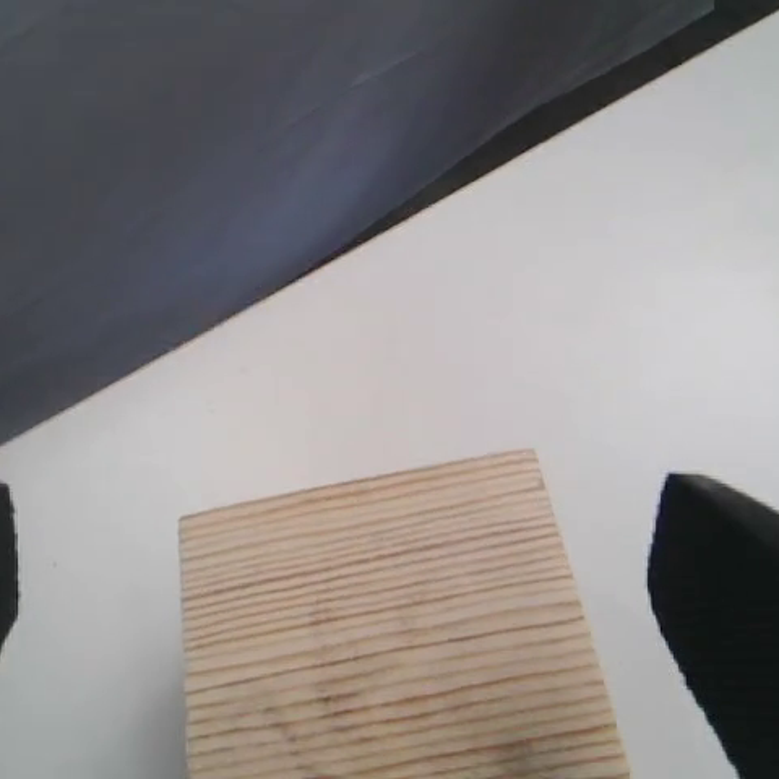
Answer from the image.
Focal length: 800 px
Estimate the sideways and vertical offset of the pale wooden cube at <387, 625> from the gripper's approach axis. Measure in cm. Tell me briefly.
Move the gripper 1.0cm right and 3.4cm down.
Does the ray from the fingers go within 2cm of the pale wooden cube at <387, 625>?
no
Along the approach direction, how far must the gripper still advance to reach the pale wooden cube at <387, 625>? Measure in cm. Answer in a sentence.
The remaining forward travel before the fingers are even with the pale wooden cube at <387, 625> is 2.9cm.
